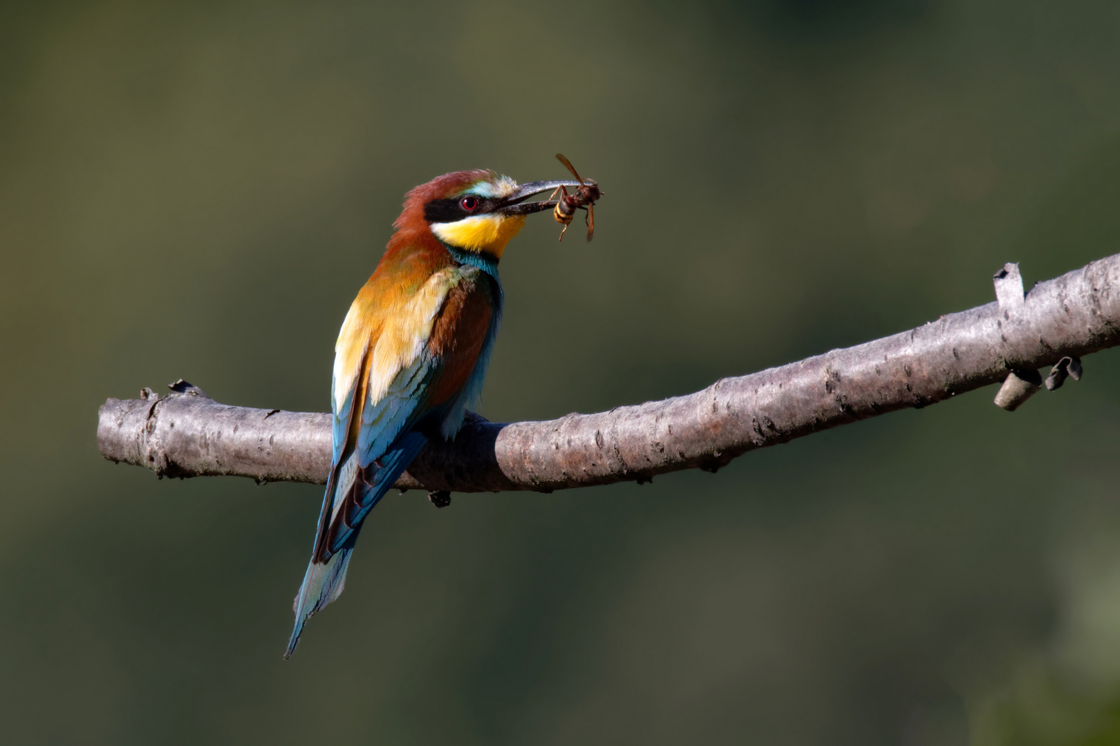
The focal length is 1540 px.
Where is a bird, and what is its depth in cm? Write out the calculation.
Position in the image: (412, 354)
Endpoints: (285, 655), (489, 173)
Span in the image = √((489 - 285)² + (655 - 173)²) = 523 px
Actual span ≈ 23.0 cm
Depth = focal length · actual span / span in the image = 1540 · 23.0 / 523 = 67.7 cm
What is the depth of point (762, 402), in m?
0.517
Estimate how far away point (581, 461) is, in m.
0.562
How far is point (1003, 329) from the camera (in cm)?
48.3
